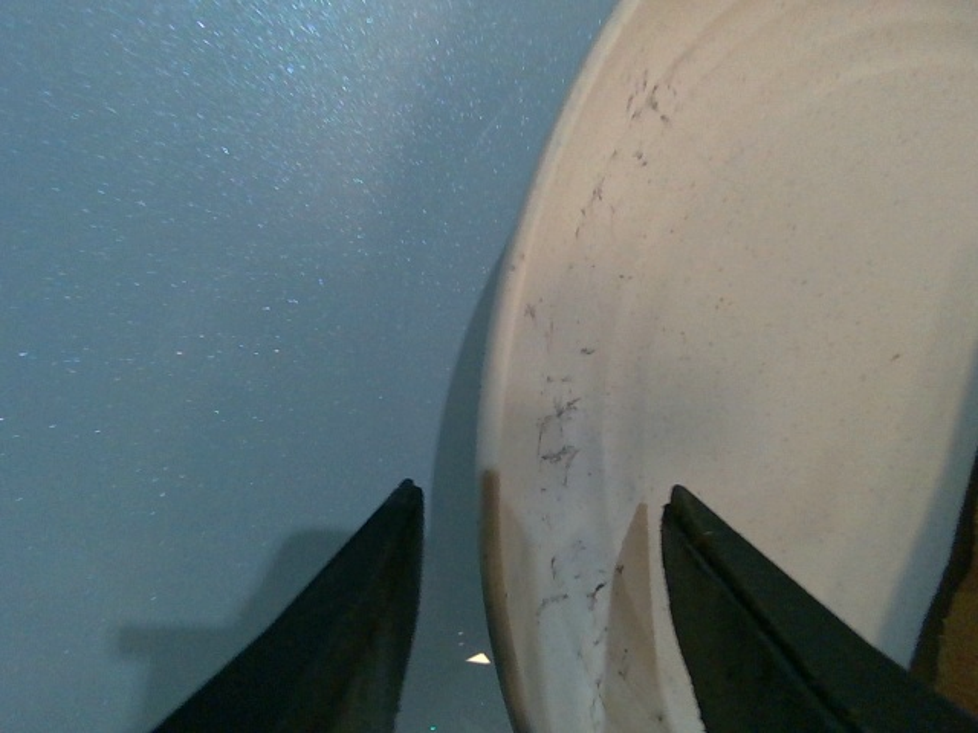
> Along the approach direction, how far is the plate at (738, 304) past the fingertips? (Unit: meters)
0.033 meters
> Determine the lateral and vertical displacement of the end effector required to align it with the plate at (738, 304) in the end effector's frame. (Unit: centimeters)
Right 4.0 centimeters / up 2.2 centimeters
